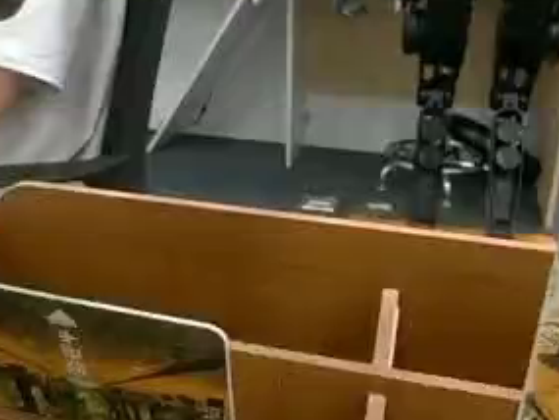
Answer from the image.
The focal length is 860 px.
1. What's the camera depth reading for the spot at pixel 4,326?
about 144 mm
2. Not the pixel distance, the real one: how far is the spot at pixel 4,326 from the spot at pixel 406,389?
about 77 mm
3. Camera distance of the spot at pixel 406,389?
about 171 mm
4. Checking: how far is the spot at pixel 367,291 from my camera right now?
about 195 mm
